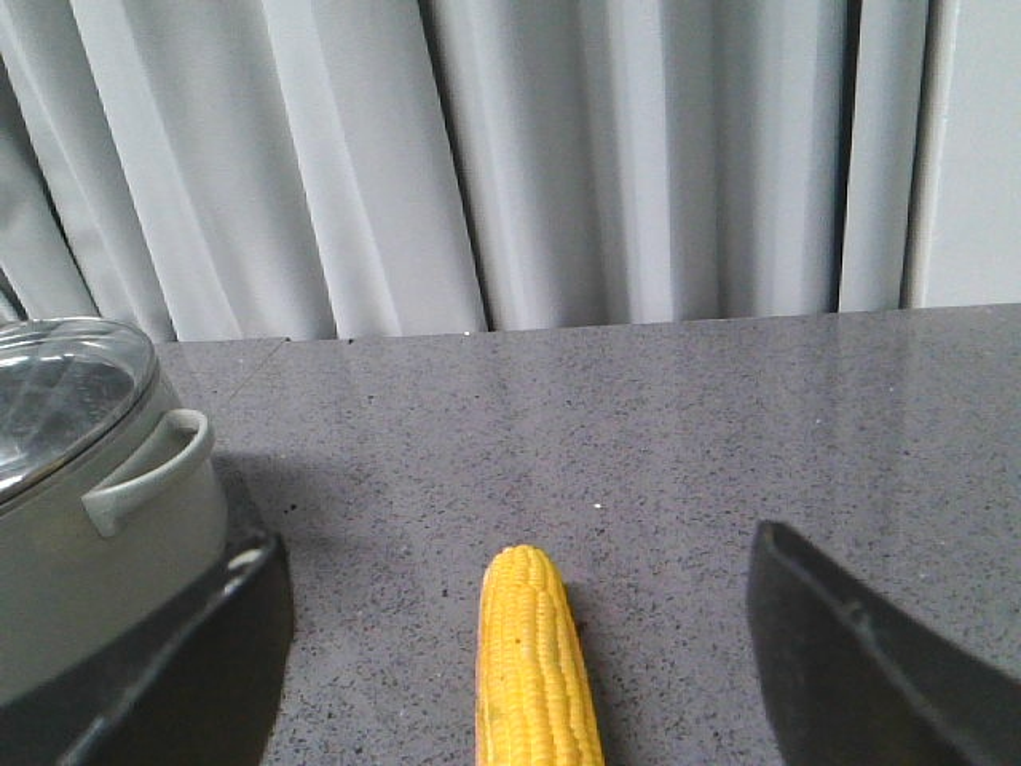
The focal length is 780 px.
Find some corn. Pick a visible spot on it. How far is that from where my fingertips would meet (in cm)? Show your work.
Where the fingertips would meet: pixel (521, 578), depth ≈ 11.7 cm
Corn: pixel (533, 709), depth ≈ 30.5 cm
Ahead = object depth − fingertip depth = 30.5 − 11.7 = 18.8 cm
Right of the fingertips ≈ 0.6 cm
Down from the fingertips ≈ 10.1 cm
Total distance = √(ahead² + right² + down²) = √(18.8² + 0.6² + 10.1²) = 21.3 cm
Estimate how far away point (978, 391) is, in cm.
52.4
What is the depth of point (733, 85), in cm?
62.3
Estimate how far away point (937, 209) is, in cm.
60.4
